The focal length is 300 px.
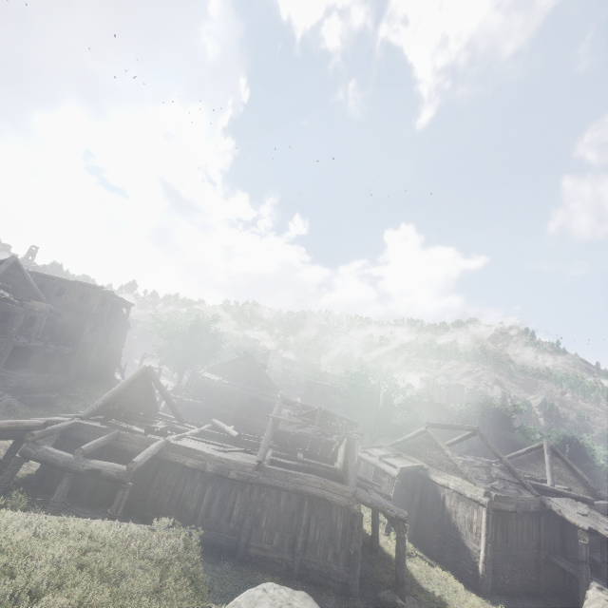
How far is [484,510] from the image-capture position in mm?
17047

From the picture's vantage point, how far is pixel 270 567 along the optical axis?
41.6 ft

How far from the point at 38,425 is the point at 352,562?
14.4 meters

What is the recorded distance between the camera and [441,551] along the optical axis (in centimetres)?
1845

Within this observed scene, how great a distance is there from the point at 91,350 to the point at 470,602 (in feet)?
120

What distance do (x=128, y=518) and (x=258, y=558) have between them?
19.1 feet

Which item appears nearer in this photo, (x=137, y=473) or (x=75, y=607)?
(x=75, y=607)

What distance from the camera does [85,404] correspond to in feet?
86.3

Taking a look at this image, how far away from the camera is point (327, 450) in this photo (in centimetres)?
2211

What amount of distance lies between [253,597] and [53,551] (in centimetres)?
664

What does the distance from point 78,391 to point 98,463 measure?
20.9 m

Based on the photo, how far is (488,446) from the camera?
22.4 metres

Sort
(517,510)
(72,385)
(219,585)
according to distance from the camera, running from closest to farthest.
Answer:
(219,585) → (517,510) → (72,385)

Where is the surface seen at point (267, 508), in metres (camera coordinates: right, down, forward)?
(-1.63, 9.14, 13.58)

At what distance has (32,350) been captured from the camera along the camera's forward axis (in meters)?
23.4

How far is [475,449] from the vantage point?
117ft

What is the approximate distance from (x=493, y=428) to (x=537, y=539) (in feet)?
71.2

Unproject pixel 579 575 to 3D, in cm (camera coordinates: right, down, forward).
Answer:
(1505, 1479, 1658)

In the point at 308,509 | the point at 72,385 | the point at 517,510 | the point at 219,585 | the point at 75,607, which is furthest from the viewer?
the point at 72,385

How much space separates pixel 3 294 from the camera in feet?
65.8

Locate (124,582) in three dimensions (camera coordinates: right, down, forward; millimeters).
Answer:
(-3203, 4987, 5438)

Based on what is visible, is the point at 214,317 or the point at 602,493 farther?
the point at 214,317
